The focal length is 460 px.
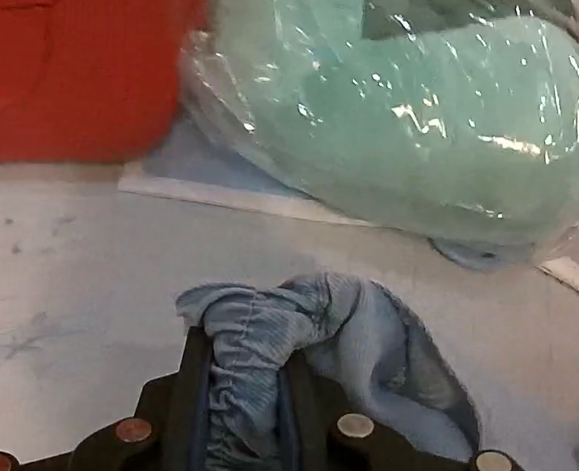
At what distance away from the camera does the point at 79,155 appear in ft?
0.664

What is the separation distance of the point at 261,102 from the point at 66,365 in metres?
0.139

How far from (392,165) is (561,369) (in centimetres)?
15.0

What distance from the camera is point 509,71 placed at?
0.161 meters

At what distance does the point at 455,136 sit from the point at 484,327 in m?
0.103

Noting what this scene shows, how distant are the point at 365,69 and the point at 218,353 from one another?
0.119 metres

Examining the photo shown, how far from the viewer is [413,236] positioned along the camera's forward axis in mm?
236

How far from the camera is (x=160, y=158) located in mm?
235

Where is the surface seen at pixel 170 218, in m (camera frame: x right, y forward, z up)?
(-0.058, 0.219, 0.008)

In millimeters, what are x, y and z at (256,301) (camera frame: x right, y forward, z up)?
(-8, 115, -17)

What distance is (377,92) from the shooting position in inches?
6.53

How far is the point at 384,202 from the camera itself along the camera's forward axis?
0.190 meters

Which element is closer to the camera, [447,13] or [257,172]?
[447,13]

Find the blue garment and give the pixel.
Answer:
(362,352)

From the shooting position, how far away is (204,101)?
0.186 m

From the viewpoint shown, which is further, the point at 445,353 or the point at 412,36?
the point at 445,353

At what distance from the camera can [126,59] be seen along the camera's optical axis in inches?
6.21
